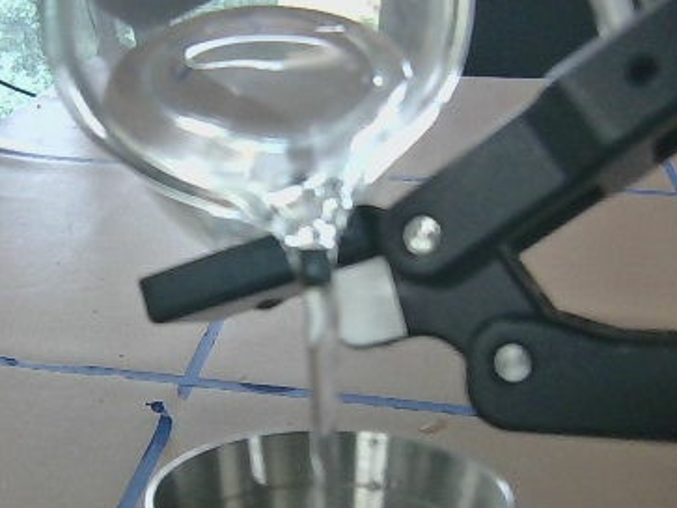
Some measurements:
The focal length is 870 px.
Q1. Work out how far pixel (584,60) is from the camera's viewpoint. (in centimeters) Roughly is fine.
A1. The camera is 11 centimeters from pixel (584,60).

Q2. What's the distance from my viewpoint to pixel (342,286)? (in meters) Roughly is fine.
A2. That's 0.13 meters.

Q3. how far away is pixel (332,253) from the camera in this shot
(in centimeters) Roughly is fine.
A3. 12 centimeters.

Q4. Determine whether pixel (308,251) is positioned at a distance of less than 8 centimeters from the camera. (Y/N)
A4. N.

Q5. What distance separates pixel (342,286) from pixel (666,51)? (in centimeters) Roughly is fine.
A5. approx 5 centimeters

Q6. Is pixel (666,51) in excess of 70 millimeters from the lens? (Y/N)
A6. Y.

